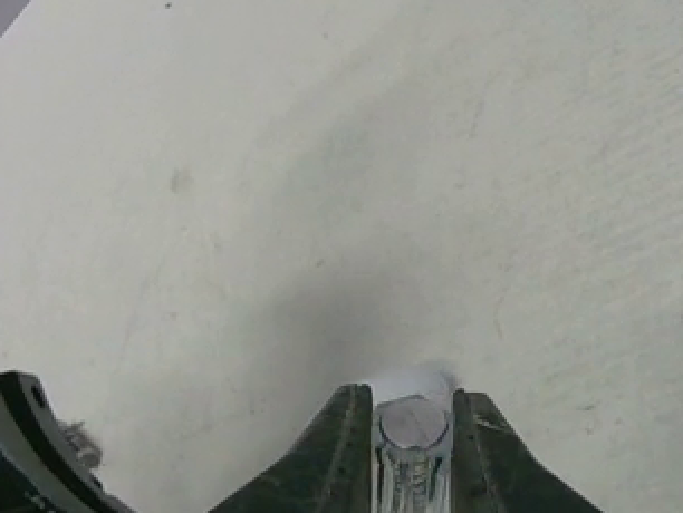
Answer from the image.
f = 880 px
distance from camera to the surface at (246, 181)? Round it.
37 cm.

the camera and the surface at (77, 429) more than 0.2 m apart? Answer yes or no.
Yes.

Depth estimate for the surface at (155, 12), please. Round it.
49 cm.

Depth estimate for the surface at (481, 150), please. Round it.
27 cm.

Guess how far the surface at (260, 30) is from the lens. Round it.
40 cm.

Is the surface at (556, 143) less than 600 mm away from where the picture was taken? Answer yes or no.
Yes.

